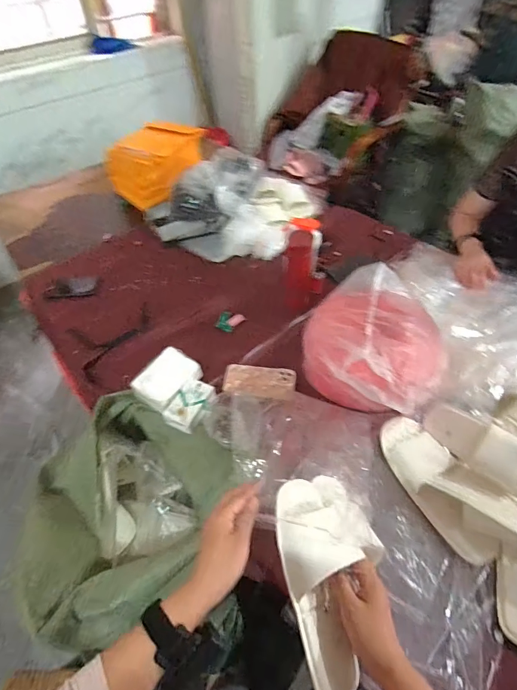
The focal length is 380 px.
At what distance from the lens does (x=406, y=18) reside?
209.0 centimetres

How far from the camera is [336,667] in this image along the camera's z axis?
43.7 centimetres

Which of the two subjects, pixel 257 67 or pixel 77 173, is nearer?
pixel 77 173

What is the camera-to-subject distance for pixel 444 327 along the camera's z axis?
2.994 feet

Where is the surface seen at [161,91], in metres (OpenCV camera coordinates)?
(-0.472, -1.239, 1.868)

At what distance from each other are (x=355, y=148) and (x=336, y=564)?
167.3 centimetres

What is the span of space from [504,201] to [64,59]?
185.6 centimetres

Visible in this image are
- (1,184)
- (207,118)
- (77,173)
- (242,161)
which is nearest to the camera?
(242,161)

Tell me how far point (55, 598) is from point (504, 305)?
110.8 cm

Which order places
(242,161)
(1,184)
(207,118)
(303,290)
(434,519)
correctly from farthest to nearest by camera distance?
(207,118) > (1,184) > (242,161) > (303,290) > (434,519)

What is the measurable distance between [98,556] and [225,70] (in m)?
2.01

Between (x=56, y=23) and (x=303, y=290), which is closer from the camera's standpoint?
(x=303, y=290)

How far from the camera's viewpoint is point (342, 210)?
1.28 metres

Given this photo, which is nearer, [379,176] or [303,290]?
[303,290]

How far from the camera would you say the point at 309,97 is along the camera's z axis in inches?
72.82

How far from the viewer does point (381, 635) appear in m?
0.41

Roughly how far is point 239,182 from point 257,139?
2.964 ft

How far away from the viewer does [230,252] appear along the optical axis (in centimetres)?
119.0

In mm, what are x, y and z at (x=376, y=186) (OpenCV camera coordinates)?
(606, -814, 1969)

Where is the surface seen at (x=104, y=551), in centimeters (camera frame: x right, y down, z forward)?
(-29.8, 39.9, 73.9)

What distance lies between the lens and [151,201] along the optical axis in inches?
51.52

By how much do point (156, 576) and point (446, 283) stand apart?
95.2 centimetres

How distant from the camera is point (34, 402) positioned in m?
1.63
